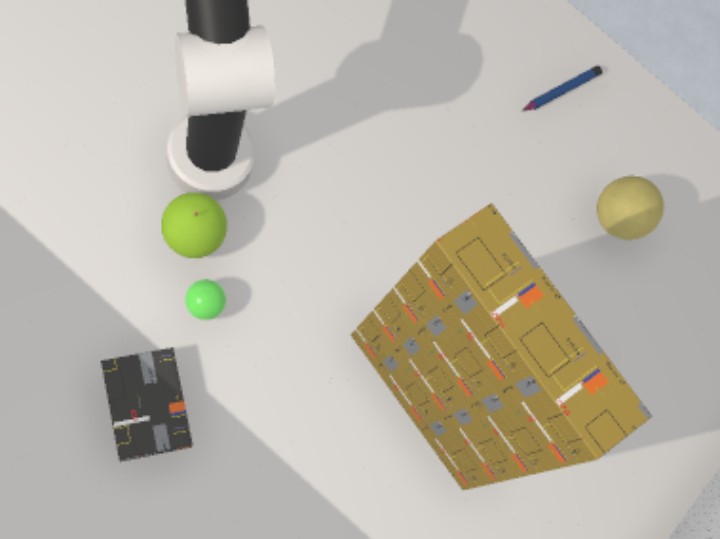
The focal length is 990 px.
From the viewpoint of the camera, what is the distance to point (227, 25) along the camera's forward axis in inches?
31.64

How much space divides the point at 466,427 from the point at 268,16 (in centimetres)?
50.0

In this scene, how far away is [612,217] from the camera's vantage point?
3.420ft

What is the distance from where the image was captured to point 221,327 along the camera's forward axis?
3.180ft

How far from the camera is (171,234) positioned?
36.91 inches

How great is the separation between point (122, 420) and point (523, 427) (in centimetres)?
37.0

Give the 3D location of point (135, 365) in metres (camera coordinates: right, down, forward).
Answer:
(-0.211, 0.090, 0.914)

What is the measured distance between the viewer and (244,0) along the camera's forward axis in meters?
0.813

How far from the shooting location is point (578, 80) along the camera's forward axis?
1122 mm

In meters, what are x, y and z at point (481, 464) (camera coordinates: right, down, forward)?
(0.109, 0.175, 0.887)

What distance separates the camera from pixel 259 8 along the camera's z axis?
3.539ft

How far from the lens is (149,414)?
90.4cm

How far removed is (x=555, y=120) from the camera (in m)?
1.115

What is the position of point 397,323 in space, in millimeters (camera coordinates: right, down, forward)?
(33, 48, 865)
